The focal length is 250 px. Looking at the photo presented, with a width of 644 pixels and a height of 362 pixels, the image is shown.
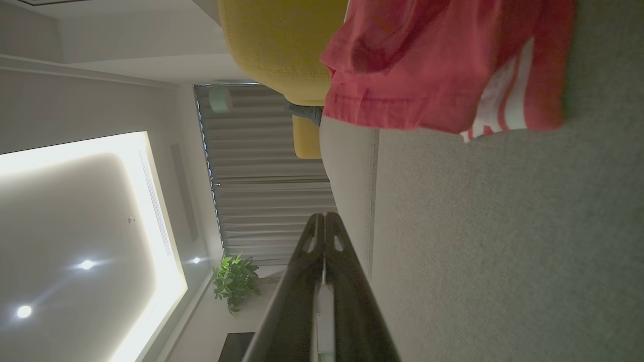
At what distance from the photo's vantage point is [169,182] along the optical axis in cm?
334.2

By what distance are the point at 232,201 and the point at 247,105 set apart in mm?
1534

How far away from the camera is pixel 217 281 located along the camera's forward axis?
3.605 m

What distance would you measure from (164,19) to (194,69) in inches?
27.60

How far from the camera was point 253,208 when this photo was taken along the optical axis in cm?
413.4

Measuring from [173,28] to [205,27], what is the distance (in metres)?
0.215

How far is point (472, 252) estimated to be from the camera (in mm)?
174

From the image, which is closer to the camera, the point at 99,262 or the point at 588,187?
the point at 588,187

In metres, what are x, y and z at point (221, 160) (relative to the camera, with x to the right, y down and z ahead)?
(-1.583, -0.636, 3.864)

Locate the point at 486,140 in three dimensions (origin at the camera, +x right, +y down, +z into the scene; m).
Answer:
(0.104, -0.039, 0.155)

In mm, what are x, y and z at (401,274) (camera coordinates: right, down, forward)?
(97, 90, 305)

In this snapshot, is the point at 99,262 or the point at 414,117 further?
the point at 99,262

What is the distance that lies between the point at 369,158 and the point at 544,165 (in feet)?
1.708

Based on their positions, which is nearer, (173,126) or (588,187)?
(588,187)

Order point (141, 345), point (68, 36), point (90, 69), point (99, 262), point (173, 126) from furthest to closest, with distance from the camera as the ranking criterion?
point (173, 126) > point (141, 345) > point (99, 262) > point (90, 69) > point (68, 36)

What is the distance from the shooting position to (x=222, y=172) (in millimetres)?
3927

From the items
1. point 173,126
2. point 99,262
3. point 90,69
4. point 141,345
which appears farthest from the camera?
point 173,126

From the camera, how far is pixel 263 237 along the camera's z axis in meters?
4.333

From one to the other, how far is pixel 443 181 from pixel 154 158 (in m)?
3.626

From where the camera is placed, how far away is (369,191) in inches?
25.80

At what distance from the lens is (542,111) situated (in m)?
0.107

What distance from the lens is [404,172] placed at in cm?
28.1

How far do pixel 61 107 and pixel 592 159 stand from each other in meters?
2.867
